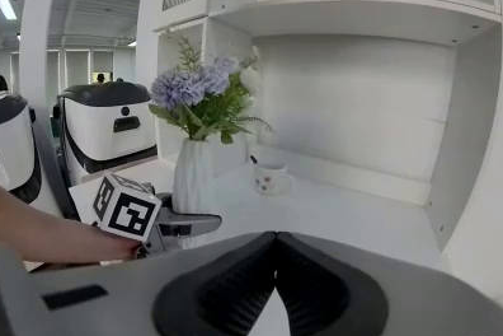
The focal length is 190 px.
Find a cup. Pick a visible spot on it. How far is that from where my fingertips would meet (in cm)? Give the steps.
Where the fingertips would meet: at (267, 234), depth ≈ 10.7 cm
Cup: at (272, 180), depth ≈ 53.1 cm
Forward = object depth - fingertip depth = 53.1 - 10.7 = 42.4 cm
Right of the fingertips ≈ -1.4 cm
Down from the fingertips ≈ 4.8 cm
Total distance = √(forward² + right² + down²) = √(42.4² + (-1.4)² + 4.8²) = 42.7 cm
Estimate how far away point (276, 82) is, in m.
0.710
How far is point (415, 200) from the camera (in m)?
0.542
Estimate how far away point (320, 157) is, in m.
0.696
